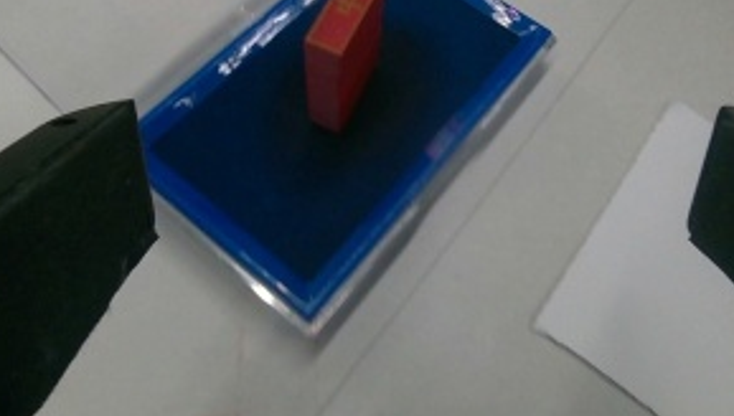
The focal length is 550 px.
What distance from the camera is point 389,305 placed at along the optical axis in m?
0.173

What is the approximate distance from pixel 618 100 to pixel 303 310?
14.1 cm

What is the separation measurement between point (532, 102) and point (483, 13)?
0.037 metres

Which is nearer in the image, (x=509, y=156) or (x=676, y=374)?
(x=676, y=374)

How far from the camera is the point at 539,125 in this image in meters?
0.198

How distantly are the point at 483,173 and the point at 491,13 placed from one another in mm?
60

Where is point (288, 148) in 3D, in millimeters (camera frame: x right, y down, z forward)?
(-25, -19, 174)

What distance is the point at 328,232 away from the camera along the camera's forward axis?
0.539 ft

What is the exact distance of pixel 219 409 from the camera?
0.160 m

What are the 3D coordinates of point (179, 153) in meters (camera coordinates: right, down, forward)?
(-0.058, -0.017, 0.172)

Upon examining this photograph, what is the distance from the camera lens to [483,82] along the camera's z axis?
0.186m

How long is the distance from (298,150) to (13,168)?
110 mm

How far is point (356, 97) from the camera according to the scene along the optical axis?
7.12 inches

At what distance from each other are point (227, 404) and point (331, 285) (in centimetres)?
4.5

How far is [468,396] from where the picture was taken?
0.539 feet

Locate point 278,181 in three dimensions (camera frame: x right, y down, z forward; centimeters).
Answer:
(-2.7, -0.8, 17.0)

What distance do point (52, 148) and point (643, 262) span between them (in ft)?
0.571

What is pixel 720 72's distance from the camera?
0.211 meters

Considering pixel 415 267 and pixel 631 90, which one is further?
pixel 631 90

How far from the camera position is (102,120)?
77mm

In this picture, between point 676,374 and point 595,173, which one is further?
point 595,173
